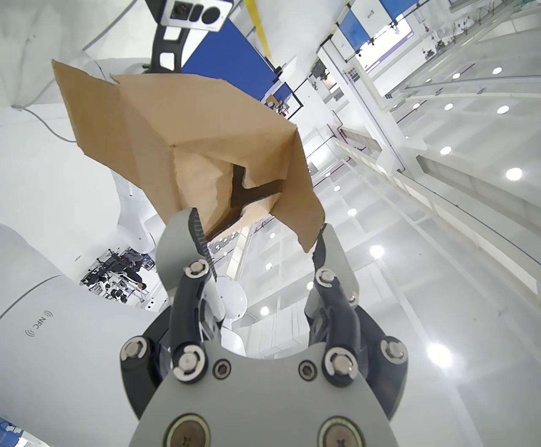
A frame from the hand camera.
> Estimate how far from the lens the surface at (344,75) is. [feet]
Close to 18.0ft.
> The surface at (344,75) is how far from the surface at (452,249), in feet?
Estimated: 17.1ft.
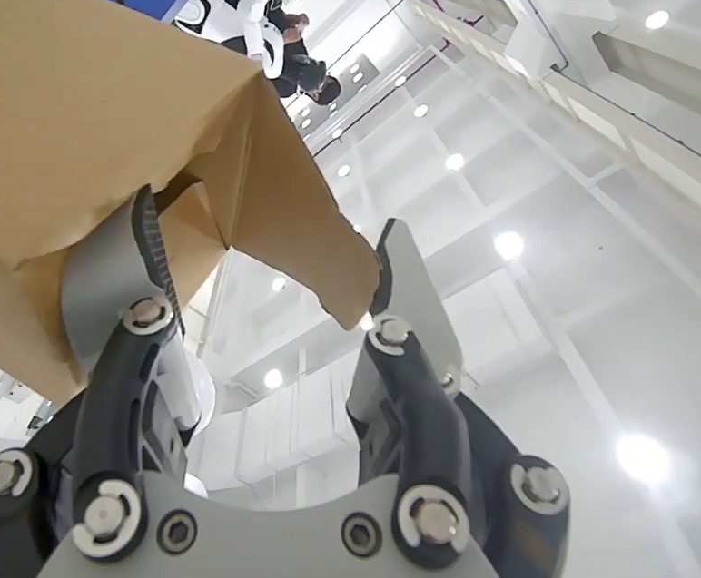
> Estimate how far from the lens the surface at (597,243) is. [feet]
Close to 16.7ft.
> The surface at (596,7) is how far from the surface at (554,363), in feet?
Estimated: 15.0ft.
